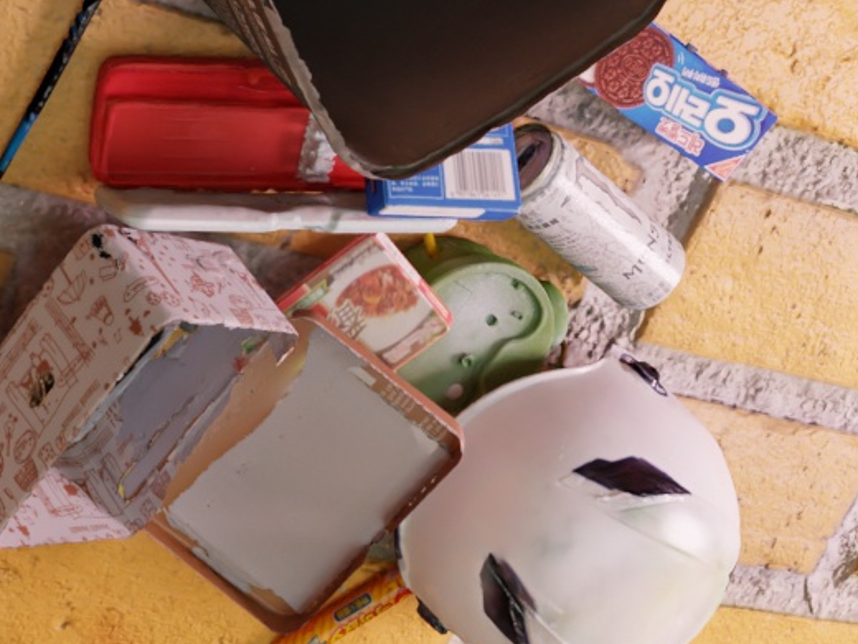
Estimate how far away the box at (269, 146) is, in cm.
84.6
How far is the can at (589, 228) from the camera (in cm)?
96.2
